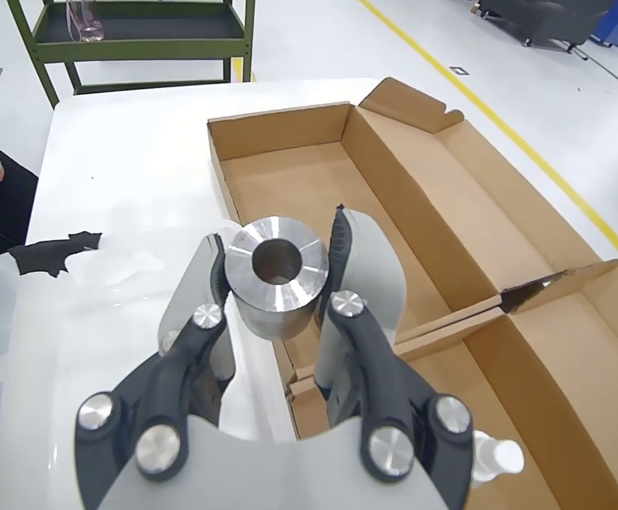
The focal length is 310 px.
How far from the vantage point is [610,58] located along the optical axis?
275.6 cm

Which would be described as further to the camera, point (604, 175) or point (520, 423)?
point (604, 175)

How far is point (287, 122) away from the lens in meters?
0.420

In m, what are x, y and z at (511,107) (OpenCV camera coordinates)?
(1.273, -0.928, 1.918)

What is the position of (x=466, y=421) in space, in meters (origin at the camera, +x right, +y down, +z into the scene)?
(0.034, 0.037, 0.071)

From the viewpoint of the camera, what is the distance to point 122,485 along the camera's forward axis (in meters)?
0.053

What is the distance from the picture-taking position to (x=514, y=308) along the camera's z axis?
29.1 cm

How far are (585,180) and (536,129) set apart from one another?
42.2cm

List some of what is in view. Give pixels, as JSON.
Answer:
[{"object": "silver metal bushing", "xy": [277, 275]}]

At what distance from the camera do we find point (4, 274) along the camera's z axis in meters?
0.217

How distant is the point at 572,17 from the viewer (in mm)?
2355

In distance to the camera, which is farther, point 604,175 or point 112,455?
point 604,175

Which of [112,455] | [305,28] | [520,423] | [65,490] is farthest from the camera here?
[305,28]

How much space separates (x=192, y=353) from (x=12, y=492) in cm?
29.0

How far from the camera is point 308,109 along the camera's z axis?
417 millimetres

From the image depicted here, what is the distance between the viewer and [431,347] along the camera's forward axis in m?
0.291

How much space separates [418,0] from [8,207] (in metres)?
3.763

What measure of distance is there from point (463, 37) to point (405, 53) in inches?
32.10
